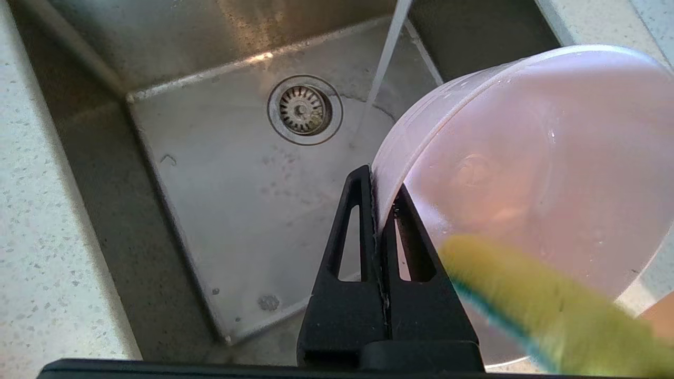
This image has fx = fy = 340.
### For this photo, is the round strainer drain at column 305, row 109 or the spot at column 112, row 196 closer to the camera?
spot at column 112, row 196

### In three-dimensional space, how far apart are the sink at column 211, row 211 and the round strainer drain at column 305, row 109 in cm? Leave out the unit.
21.0

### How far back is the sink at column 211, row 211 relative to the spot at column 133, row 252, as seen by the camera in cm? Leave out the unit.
15.8

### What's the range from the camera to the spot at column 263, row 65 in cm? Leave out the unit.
54.0

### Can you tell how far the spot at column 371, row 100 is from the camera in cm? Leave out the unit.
54.5

